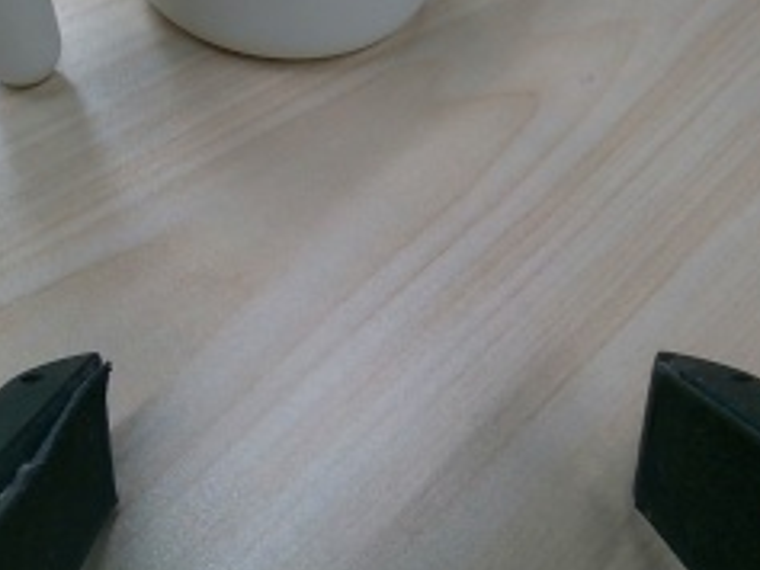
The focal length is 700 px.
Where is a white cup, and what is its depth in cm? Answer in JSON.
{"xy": [277, 11], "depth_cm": 14.0}
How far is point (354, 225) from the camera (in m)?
0.131
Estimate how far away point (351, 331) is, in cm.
12.0
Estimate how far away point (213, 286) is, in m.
0.122
